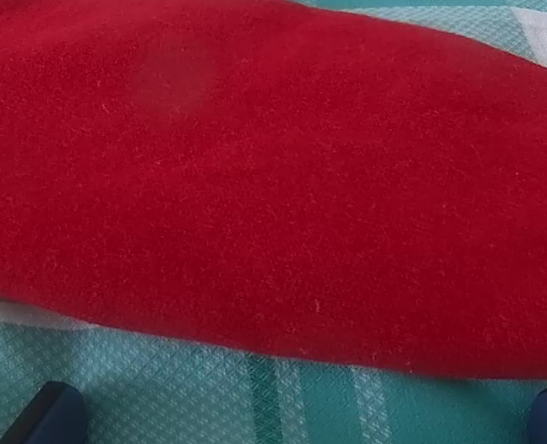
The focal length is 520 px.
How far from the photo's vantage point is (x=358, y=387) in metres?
0.096

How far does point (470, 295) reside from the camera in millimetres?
98

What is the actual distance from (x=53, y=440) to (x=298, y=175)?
73mm

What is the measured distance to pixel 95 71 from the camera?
0.132 meters

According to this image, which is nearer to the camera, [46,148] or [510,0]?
[46,148]

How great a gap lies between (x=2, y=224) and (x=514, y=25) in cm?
17.1

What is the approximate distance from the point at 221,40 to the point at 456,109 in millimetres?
66

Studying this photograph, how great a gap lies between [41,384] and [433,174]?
96 mm

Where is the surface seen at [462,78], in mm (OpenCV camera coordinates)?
(51, -39, 131)

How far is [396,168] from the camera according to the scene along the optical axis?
0.115 m

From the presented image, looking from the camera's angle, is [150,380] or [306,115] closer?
[150,380]

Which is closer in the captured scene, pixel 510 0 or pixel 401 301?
pixel 401 301

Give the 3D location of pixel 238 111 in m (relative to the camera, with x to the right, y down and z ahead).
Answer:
(-0.009, -0.027, 0.124)

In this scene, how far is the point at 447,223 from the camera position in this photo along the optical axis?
106mm

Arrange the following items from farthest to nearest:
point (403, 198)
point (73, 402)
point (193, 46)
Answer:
point (193, 46) → point (403, 198) → point (73, 402)

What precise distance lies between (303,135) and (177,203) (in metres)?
0.034

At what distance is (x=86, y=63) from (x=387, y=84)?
0.082 m

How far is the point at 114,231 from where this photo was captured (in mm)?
103

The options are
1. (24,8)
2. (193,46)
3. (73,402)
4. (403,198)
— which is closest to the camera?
(73,402)

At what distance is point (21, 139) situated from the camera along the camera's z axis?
0.121 meters

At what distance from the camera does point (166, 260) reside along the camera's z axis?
0.331 feet

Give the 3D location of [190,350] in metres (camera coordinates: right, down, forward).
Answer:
(-0.016, 0.025, 0.099)

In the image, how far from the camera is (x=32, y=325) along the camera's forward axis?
0.329ft
